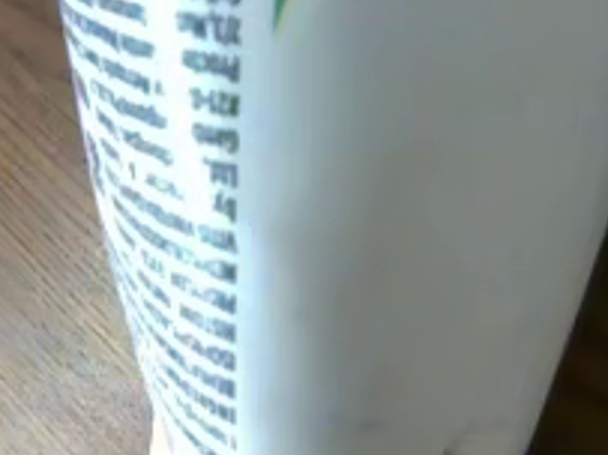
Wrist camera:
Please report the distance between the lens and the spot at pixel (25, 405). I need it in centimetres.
16.7 cm.

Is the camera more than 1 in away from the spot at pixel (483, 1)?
Yes.

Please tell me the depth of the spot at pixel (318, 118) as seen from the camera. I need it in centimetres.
6.7 cm.

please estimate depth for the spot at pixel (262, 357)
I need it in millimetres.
74 mm.

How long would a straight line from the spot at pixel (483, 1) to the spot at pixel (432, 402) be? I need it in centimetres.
3.0 cm.

